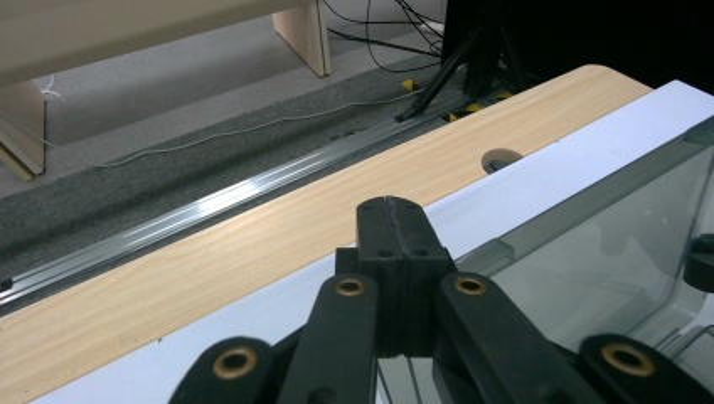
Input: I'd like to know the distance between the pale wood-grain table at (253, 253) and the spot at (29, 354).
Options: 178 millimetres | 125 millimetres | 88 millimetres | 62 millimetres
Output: 178 millimetres
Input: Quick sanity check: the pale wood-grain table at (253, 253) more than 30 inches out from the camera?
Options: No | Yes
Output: No
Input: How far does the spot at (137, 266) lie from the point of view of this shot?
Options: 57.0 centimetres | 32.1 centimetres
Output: 32.1 centimetres
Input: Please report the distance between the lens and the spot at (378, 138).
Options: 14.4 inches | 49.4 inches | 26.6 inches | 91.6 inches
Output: 49.4 inches
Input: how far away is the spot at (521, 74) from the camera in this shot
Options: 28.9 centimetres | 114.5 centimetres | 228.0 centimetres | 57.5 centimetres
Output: 114.5 centimetres
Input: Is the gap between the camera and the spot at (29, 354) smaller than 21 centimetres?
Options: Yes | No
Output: No
